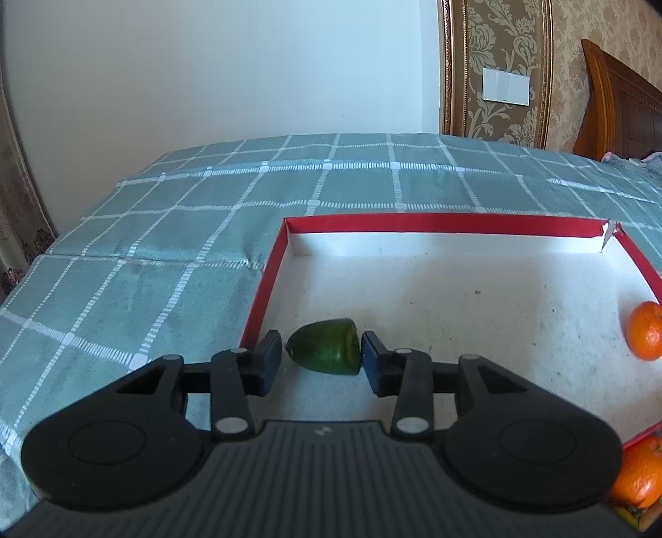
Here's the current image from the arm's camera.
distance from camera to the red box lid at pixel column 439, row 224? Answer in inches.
8.8 inches

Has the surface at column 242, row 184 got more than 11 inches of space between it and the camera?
yes

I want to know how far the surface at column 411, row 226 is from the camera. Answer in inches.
8.9 inches

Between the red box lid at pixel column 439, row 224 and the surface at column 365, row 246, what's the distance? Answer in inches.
2.4 inches

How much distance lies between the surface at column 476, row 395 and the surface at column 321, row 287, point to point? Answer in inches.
6.0 inches

